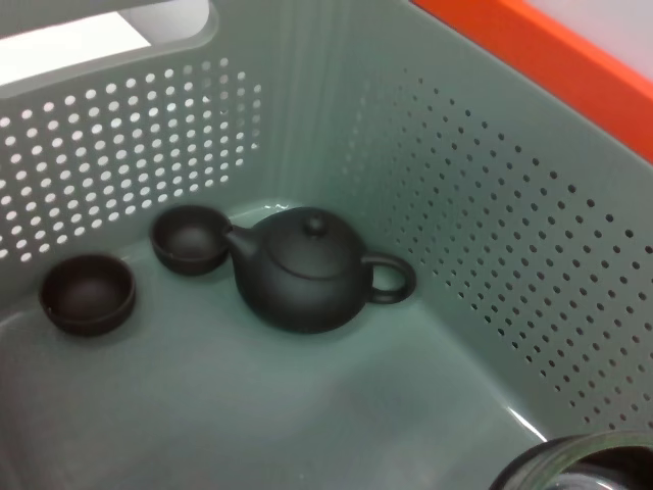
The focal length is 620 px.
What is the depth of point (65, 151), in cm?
30.8
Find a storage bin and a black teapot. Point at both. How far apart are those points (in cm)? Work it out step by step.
Storage bin: pixel (357, 109), depth ≈ 35.4 cm
Black teapot: pixel (302, 264), depth ≈ 34.7 cm
Offset across the image ≈ 9.4 cm
Depth offset = 35.4 - 34.7 = 0.7 cm
Straight-line distance = √(offset across the image² + depth offset²) = √(9.4² + 0.7²) = 9.4 cm
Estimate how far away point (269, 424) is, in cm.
32.6
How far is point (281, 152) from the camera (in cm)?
39.1
